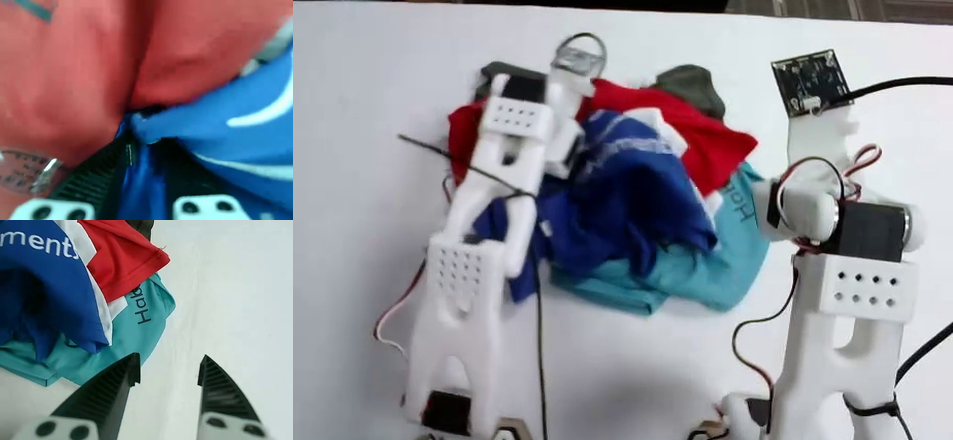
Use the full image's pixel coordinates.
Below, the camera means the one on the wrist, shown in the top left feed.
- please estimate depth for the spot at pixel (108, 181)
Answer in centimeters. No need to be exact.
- 9 centimeters
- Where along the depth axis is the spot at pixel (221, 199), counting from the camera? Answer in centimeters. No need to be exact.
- 8 centimeters
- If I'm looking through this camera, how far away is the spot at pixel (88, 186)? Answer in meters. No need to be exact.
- 0.09 meters
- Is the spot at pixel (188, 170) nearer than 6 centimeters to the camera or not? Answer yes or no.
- No
